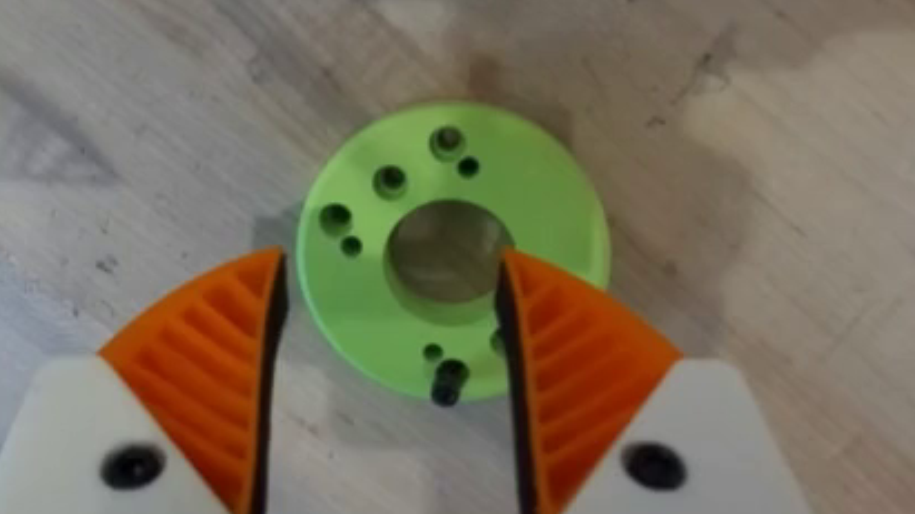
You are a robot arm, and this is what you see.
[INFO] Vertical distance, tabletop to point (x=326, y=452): 0.0 cm.
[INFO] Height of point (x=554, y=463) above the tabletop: 15.5 cm.
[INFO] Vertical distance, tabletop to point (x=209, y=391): 14.9 cm.
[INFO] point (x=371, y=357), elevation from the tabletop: 1.8 cm.
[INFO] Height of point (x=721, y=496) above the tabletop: 16.3 cm.
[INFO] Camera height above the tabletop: 24.1 cm.
